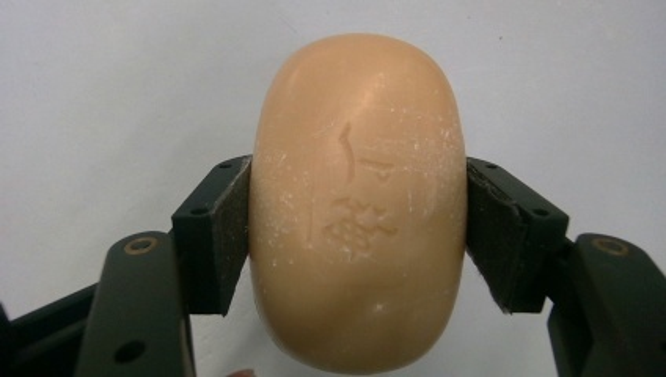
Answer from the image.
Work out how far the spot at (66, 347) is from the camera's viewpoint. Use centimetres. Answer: 6.5 cm.
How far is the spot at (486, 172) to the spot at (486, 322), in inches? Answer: 3.4 in.
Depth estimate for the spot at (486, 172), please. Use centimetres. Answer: 9.5 cm.
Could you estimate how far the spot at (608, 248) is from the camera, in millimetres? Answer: 70 mm.
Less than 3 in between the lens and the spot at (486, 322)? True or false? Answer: False.
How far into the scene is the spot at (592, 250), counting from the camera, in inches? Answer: 2.7 in.
